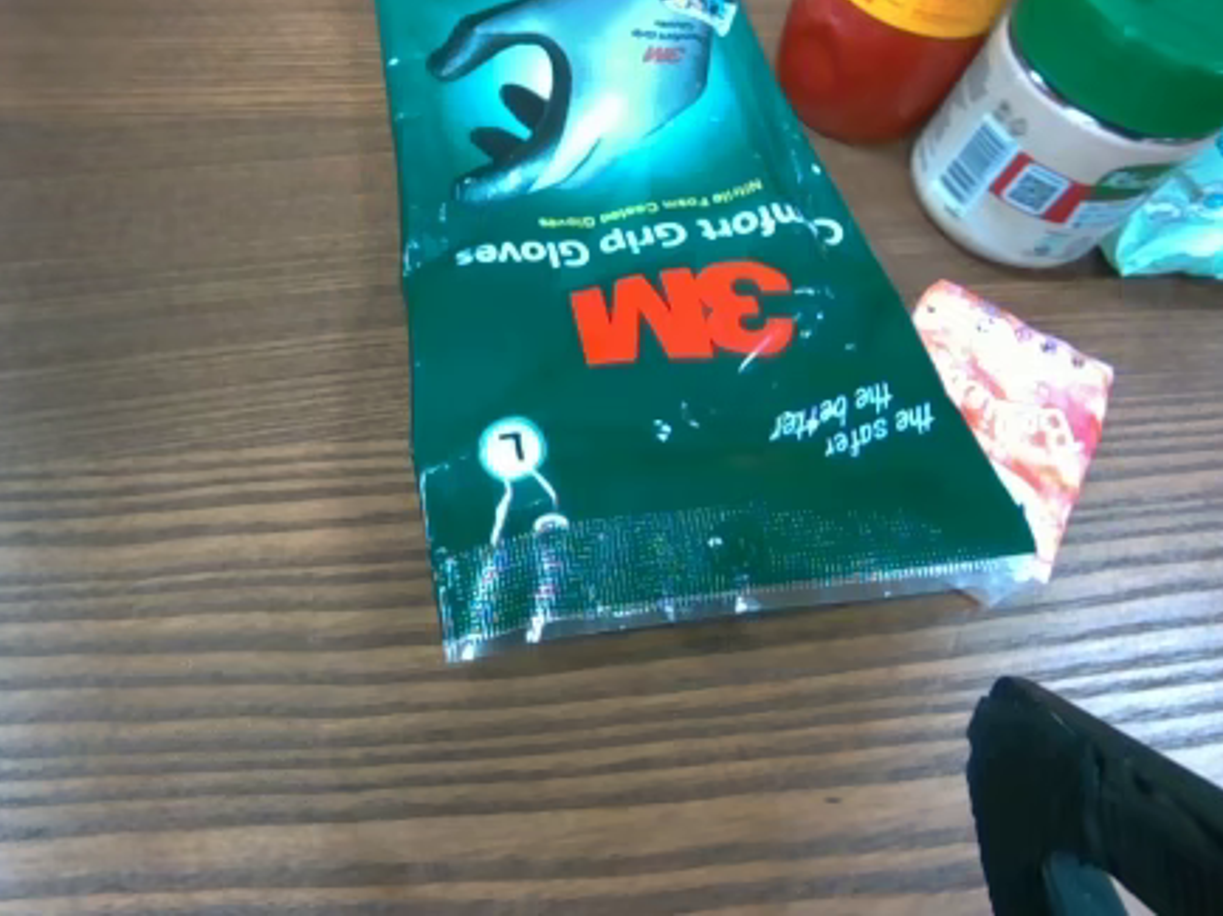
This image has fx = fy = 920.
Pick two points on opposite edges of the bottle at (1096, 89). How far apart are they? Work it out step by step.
Real span: about 6.4 cm
Endpoints: (1014, 7), (1176, 168)
Span in pixels = sqrt((1176 - 1014)^2 + (168 - 7)^2) = 228 px
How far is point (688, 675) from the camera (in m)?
0.22
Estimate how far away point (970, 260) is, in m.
0.30
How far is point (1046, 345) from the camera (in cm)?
24.8
